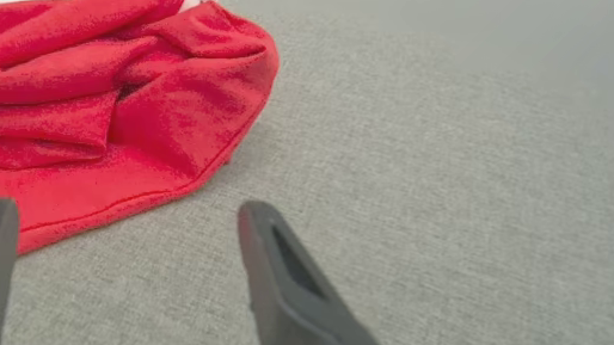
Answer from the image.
The picture puts the spot at pixel 268,283 at a depth of 89 millimetres.
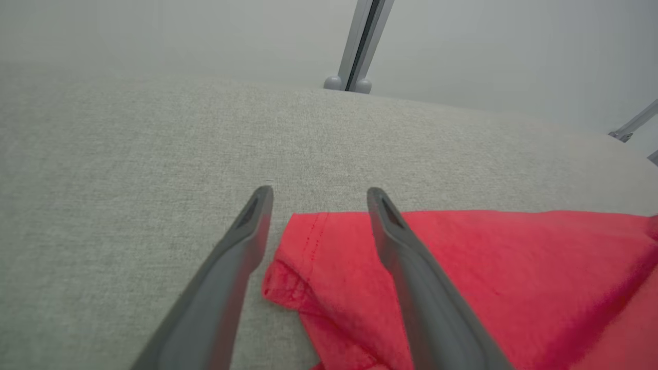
The picture puts the spot at pixel 433,68 at a depth of 596 millimetres.
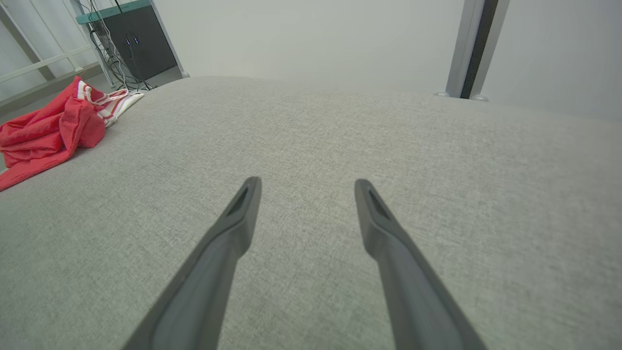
The picture puts the spot at pixel 344,36 at a depth of 584 millimetres.
